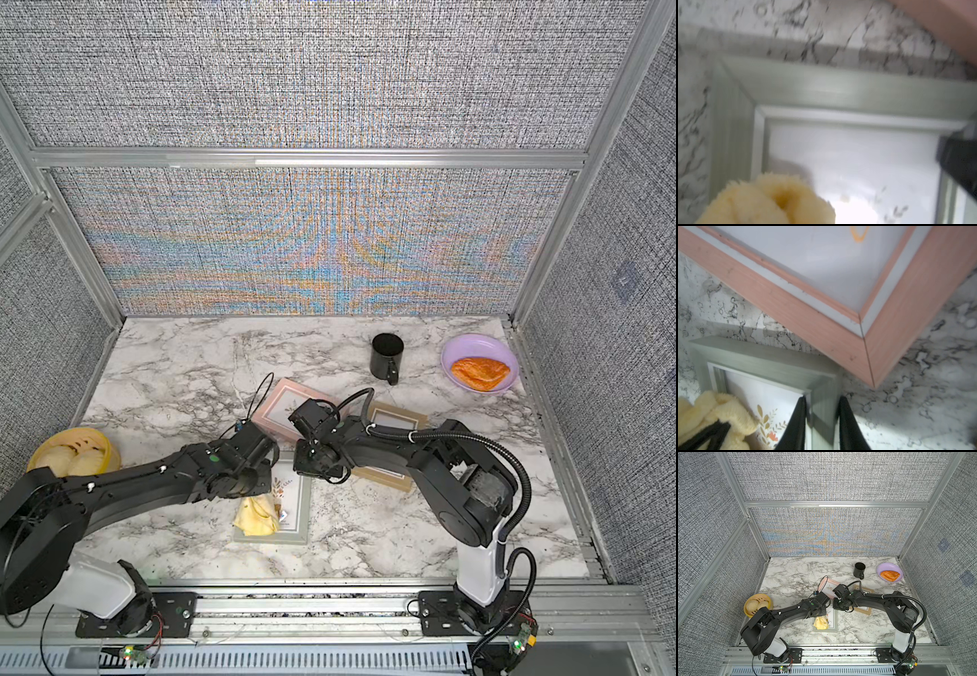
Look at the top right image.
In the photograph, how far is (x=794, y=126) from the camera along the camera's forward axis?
11.0 cm

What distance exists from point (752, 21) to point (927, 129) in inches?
4.13

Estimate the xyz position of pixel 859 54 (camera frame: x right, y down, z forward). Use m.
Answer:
(0.015, -0.028, 0.124)

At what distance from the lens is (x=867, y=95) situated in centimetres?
11.5

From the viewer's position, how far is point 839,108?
0.365ft

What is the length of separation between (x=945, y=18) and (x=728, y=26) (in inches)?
4.04

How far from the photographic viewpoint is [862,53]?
12.4 centimetres

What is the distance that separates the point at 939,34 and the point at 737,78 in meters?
0.11

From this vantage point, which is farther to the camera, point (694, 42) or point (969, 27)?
point (969, 27)

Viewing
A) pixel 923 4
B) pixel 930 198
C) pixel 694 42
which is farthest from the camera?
pixel 930 198

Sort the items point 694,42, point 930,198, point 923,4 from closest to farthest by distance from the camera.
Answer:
point 694,42
point 923,4
point 930,198

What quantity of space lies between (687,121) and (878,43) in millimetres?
103

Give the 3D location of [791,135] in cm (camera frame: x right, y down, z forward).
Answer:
(-1.8, 1.1, 11.1)

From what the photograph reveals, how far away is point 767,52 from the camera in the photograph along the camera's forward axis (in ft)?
0.35

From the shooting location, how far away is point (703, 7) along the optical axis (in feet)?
0.31

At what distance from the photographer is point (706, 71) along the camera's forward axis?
9.6 centimetres

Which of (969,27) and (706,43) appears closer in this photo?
(706,43)

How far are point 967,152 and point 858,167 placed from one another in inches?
1.95

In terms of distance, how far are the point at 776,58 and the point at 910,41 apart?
7.3 cm

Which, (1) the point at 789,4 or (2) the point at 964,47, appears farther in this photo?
(2) the point at 964,47

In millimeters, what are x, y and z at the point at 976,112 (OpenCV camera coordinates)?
(74, 0, 139)

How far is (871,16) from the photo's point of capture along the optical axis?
125 millimetres

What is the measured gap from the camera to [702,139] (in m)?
0.10
